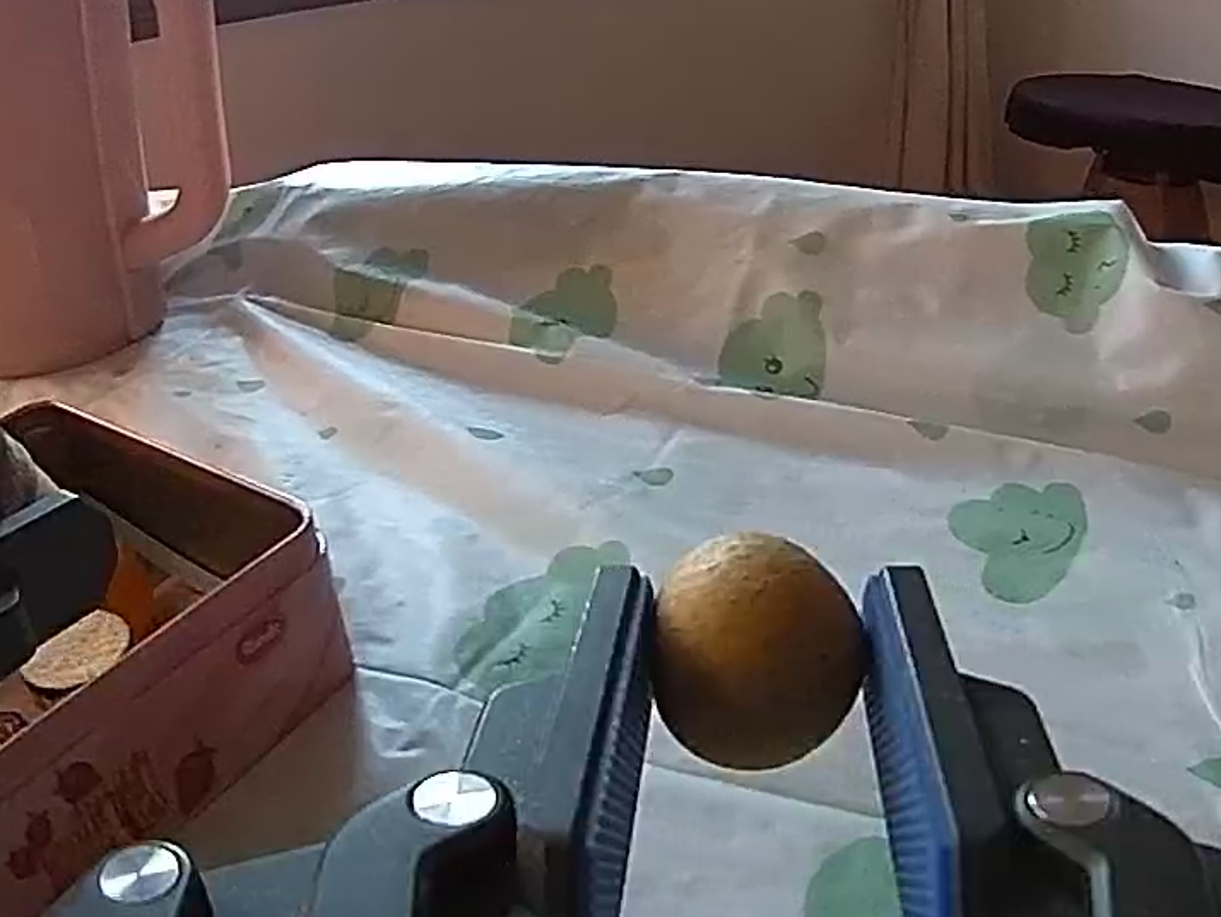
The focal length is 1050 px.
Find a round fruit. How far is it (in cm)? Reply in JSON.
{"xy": [758, 650], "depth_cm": 10.6}
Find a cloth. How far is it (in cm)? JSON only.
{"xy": [1165, 519], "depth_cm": 32.6}
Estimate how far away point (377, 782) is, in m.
0.22
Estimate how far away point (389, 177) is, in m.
0.51
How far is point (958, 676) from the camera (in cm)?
9.6
